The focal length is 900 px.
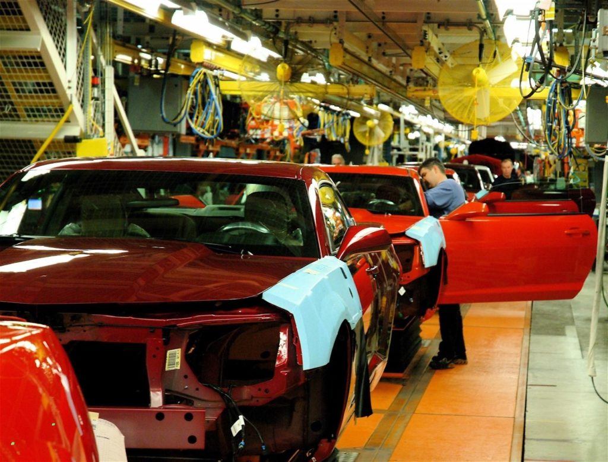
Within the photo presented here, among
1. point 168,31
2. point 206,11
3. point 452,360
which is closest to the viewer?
point 452,360

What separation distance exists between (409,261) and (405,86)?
13.1m

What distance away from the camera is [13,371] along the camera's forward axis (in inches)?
68.7

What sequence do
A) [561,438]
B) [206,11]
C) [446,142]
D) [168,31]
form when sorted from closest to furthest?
[561,438] → [206,11] → [168,31] → [446,142]

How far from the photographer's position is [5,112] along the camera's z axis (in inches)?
338

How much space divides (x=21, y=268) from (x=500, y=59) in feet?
30.4

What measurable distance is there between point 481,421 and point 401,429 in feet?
1.88

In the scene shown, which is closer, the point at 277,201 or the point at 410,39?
the point at 277,201

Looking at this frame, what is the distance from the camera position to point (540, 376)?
7.16m

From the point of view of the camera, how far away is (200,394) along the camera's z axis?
3.31 m

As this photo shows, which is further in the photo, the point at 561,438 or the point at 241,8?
the point at 241,8

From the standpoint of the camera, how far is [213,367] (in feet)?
11.2

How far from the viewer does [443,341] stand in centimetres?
747

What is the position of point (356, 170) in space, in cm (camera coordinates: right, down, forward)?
(49, -57, 843)

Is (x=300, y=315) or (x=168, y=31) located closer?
(x=300, y=315)

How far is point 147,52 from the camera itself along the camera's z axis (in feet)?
43.6

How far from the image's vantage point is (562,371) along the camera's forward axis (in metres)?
7.33

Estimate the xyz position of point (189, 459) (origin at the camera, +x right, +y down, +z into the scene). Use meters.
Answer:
(-0.42, 0.84, 3.33)

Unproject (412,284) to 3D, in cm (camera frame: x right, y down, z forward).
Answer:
(85, 42, 708)

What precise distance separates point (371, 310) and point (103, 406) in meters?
1.73

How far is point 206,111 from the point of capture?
13414 millimetres

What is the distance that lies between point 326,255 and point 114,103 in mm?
7416

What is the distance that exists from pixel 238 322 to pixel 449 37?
13554mm
